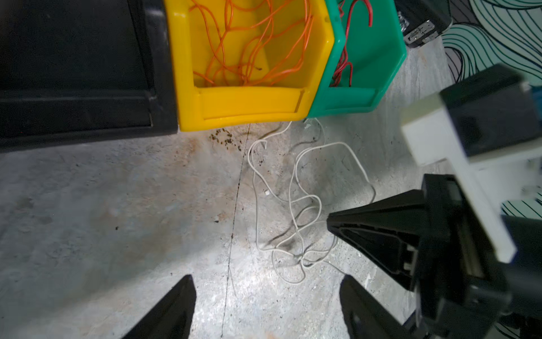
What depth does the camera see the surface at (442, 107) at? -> 9.0 cm
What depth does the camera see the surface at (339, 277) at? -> 22.6 cm
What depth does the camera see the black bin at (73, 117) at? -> 10.0 cm
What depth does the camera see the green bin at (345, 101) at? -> 21.2 cm
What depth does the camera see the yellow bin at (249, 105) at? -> 15.1 cm
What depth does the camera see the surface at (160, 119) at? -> 11.9 cm
